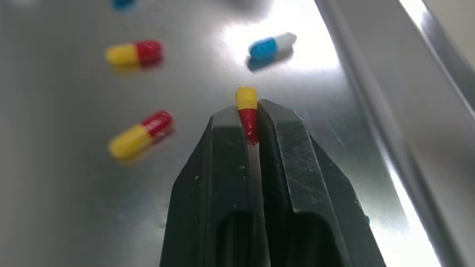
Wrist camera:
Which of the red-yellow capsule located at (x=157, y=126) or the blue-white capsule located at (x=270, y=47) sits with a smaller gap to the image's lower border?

the red-yellow capsule

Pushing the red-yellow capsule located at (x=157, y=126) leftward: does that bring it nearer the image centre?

no

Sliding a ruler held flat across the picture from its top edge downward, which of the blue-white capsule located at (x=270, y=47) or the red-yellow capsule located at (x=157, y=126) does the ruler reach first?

the blue-white capsule

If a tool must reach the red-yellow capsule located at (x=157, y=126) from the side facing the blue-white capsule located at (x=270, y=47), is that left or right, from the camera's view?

right

